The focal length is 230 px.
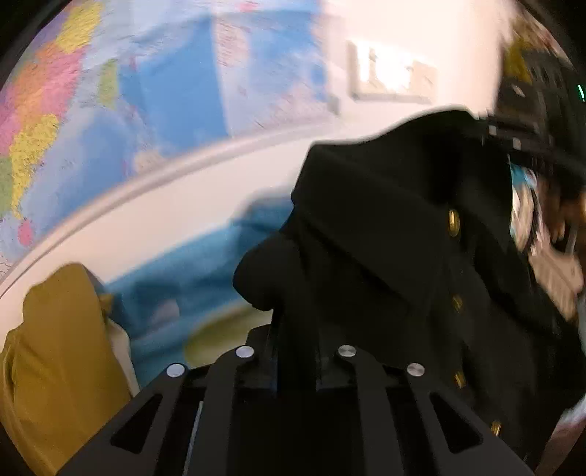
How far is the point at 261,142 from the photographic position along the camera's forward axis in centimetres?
25.0

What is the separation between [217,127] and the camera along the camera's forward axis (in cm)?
20.9

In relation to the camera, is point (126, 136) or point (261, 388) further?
point (126, 136)

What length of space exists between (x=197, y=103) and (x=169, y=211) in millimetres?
130

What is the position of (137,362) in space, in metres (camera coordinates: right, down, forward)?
(-0.180, 0.130, 0.191)

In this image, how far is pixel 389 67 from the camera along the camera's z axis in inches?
9.90

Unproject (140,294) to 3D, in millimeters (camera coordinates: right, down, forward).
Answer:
(-201, 60, 245)

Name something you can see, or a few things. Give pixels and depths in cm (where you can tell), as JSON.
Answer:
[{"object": "mustard yellow garment", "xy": [55, 359]}, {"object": "blue bedding", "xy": [190, 286], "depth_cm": 27.1}, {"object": "black coat", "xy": [396, 234]}, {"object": "wall map", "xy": [154, 103], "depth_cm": 15.3}]

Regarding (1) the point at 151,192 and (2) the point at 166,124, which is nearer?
(2) the point at 166,124

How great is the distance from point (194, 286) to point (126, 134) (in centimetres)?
20.2

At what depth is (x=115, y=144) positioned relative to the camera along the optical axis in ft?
0.50

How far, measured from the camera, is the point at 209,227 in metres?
0.28

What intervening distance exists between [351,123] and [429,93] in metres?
0.25

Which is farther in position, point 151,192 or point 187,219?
point 187,219

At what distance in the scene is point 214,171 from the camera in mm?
242

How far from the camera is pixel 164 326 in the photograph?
0.23 metres

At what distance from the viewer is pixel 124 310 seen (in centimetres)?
23.4

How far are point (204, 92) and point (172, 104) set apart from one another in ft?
0.12
